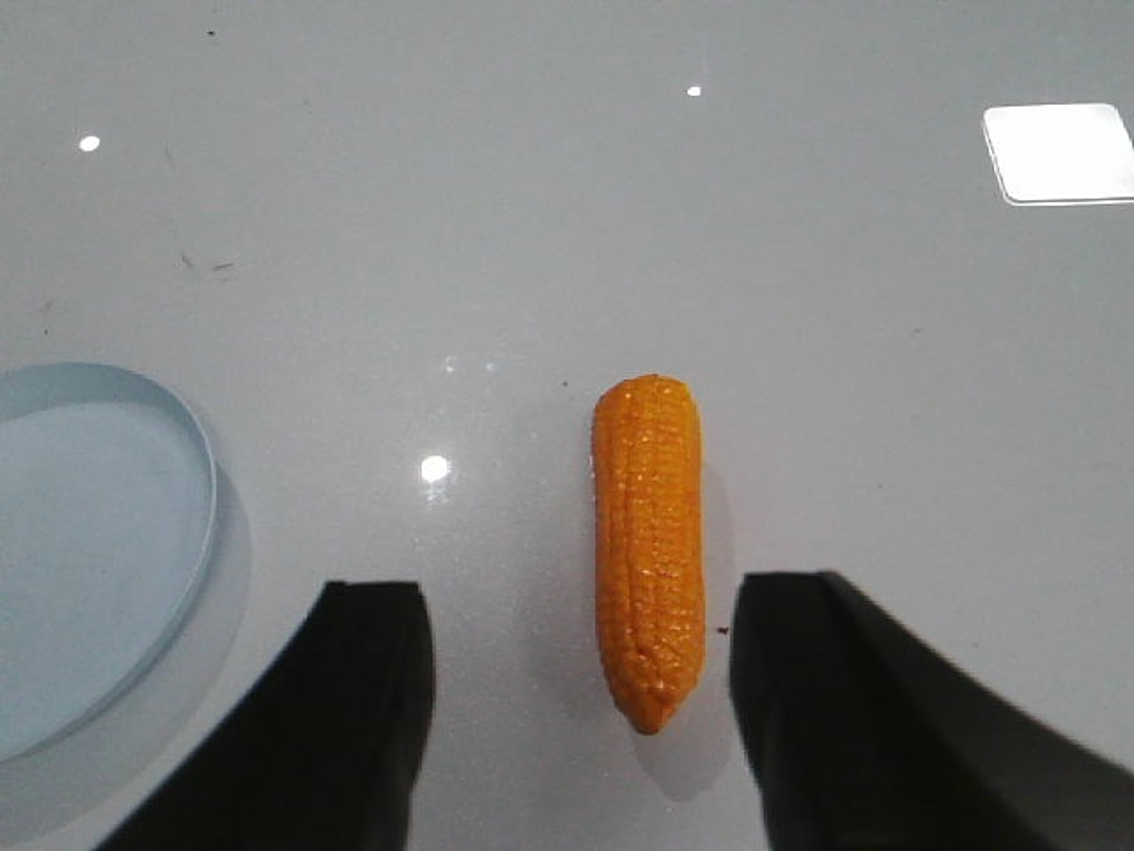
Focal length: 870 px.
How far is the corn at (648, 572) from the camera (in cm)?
32.2
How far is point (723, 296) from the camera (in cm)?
42.2
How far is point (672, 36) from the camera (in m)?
0.540
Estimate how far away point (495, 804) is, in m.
0.306
